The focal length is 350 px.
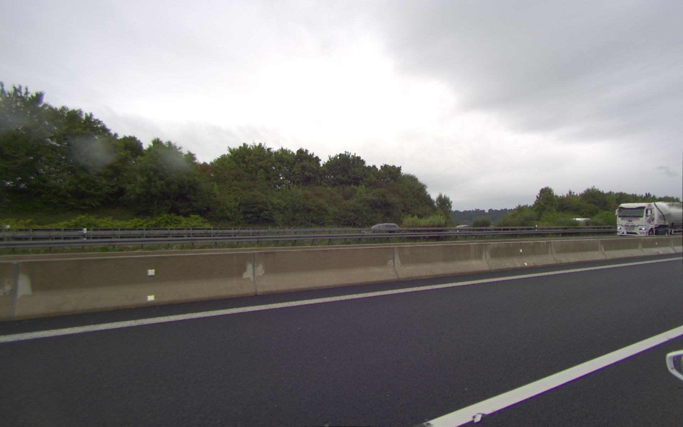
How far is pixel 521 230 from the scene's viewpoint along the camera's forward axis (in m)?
39.0

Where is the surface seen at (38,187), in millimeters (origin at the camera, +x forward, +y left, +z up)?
(36092, 31526, 2831)

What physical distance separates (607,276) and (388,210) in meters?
45.6

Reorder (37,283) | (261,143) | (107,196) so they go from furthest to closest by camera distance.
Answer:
(261,143) > (107,196) > (37,283)

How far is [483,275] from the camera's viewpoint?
9098mm

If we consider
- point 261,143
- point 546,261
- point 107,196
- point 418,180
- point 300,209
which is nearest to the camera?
point 546,261

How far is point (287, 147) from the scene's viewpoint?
55881 mm

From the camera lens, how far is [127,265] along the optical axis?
19.3 feet

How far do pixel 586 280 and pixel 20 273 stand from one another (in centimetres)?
1124

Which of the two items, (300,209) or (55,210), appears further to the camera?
(300,209)

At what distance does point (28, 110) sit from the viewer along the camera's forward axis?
35015mm

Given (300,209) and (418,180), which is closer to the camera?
(300,209)

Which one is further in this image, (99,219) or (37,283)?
(99,219)

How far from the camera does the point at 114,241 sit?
18.7m

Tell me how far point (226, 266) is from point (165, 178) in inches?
1392

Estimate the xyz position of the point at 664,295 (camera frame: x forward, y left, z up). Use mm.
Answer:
(7114, -6503, -1549)

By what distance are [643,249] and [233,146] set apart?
1909 inches

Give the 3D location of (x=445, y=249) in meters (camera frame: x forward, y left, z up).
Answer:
(9.64, -2.81, -0.88)

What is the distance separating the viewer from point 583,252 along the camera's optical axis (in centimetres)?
1335

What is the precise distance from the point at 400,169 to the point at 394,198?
15585 mm

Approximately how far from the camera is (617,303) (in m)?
6.23

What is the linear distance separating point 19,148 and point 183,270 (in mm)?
39797

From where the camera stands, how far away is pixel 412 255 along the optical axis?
355 inches
